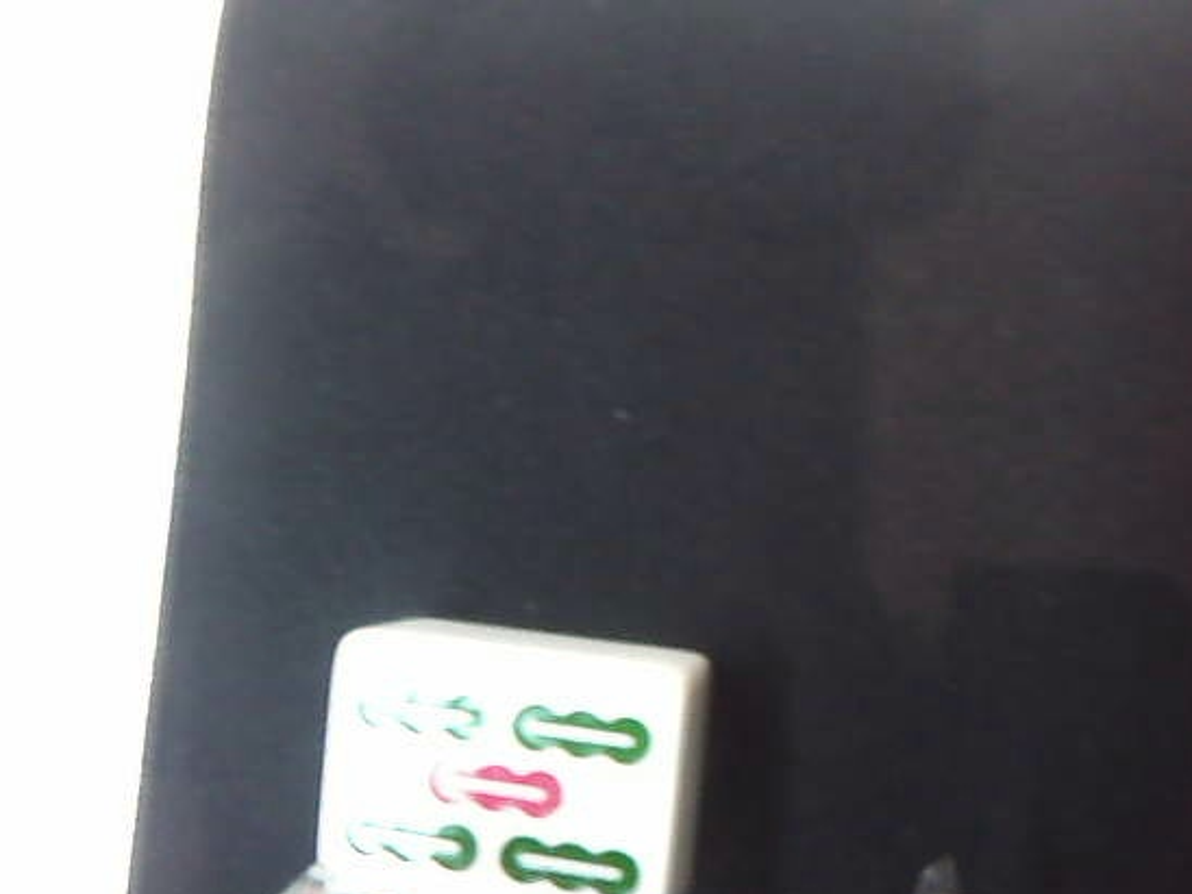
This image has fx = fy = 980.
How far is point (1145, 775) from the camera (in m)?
0.131
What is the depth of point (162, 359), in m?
0.160
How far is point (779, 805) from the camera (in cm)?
14.0
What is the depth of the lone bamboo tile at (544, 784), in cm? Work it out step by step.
True span ≈ 4.9 cm
Endpoints: (321, 755), (694, 805)
Apparent span = √((694 − 321)² + (805 − 755)²) = 376 px
Distance = focal length × true span / apparent span = 980 × 4.9 / 376 = 12.8 cm
